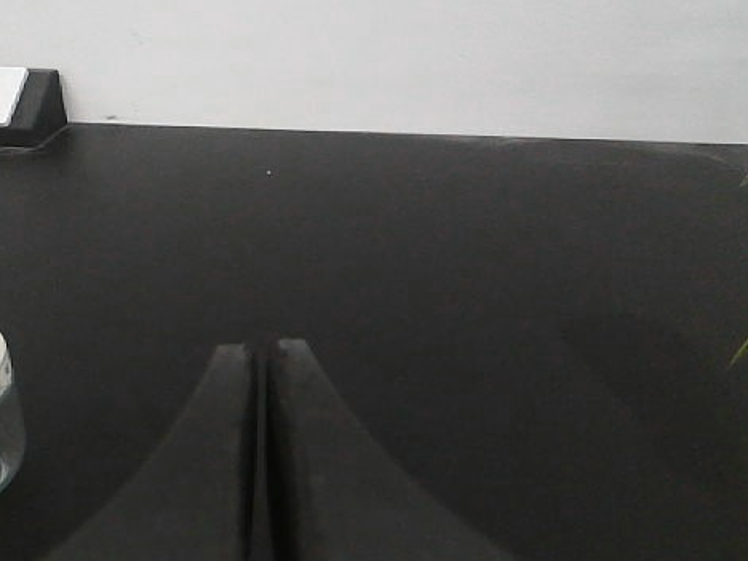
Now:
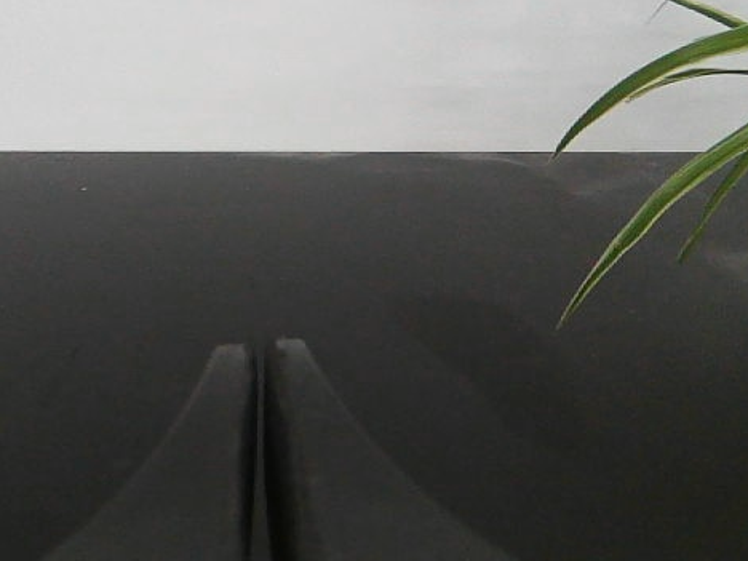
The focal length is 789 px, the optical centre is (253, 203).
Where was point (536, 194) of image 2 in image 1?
[734, 198]
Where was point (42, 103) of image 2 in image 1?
[234, 83]
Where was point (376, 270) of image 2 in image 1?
[548, 280]
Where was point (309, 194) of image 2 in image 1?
[486, 187]
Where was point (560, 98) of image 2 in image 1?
out of view
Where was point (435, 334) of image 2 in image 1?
[603, 357]
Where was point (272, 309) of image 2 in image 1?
[441, 315]
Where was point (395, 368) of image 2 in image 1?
[558, 389]
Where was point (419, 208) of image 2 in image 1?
[601, 210]
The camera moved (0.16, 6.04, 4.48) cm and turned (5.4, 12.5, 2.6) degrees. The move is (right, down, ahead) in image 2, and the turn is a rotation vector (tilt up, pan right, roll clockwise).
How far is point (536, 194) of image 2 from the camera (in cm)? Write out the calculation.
Match in image 1: (734, 198)
Lens distortion: small
Corrected for the turn = (734, 198) rotated by (-5.4, -12.5, -2.6) degrees = (524, 254)
Parallax in y = 254 - 194 = 60 px
Pixels from centre = 254 - 203 = 51 px
Depth = (focal length * move down - pixels from centre * move ahead) / parallax = (789 * 6.04 - 51 * 4.48) / 60 = (4765.56 - 228.48) / 60 = 4537.08 / 60 = 75.6 cm
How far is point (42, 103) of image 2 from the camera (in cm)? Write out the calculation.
Match in image 1: (234, 83)
Lens distortion: small
Corrected for the turn = (234, 83) rotated by (-5.4, -12.5, -2.6) degrees = (55, 161)
Parallax in y = 161 - 103 = 58 px
Pixels from centre = 161 - 203 = -42 px
Depth = (focal length * move down - pixels from centre * move ahead) / parallax = (789 * 6.04 - (-42) * 4.48) / 58 = (4765.56 - (-188.16)) / 58 = 4953.72 / 58 = 85.4 cm
